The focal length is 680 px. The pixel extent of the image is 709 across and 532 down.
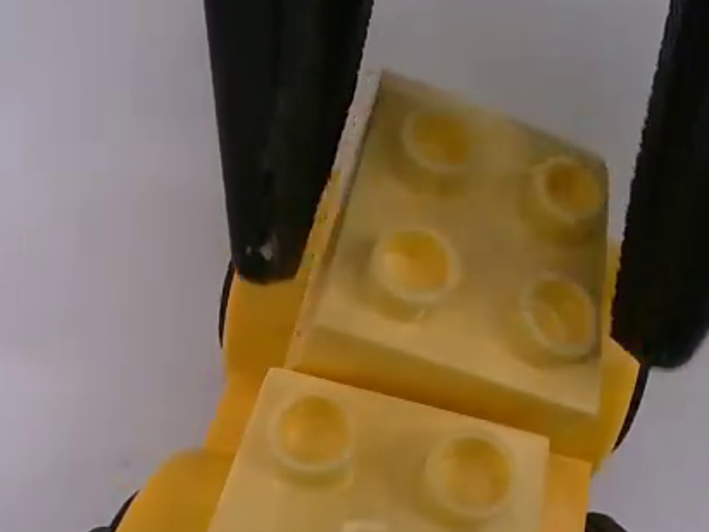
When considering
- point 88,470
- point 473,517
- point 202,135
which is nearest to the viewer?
point 473,517

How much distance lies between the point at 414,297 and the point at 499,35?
119mm

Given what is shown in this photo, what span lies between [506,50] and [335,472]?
0.424 ft

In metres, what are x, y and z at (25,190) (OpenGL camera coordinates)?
(-0.068, 0.015, -0.139)

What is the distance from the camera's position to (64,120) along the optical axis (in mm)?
150

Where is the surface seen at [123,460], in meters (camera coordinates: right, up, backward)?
(-0.038, -0.032, -0.107)

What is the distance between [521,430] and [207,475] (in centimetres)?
3.5

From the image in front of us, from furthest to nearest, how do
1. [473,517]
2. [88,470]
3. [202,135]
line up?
[202,135], [88,470], [473,517]

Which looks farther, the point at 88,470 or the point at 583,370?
the point at 88,470

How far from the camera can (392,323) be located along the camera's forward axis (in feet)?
0.231

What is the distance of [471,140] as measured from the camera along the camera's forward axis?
0.081 m

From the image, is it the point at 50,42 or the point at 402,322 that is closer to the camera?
the point at 402,322

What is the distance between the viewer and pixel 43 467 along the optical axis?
10.6 centimetres

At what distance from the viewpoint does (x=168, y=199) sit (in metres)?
0.138

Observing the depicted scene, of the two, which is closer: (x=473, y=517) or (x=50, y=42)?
(x=473, y=517)

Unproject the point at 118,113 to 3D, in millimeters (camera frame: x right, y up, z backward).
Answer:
(-53, 34, -151)

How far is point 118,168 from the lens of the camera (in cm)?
14.2

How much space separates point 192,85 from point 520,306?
11.0cm

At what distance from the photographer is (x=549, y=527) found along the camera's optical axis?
7.6 centimetres

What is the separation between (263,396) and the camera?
2.69 inches

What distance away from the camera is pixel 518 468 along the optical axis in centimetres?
6.6

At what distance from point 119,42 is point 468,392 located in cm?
13.4

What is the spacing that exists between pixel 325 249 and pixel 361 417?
1.9 centimetres
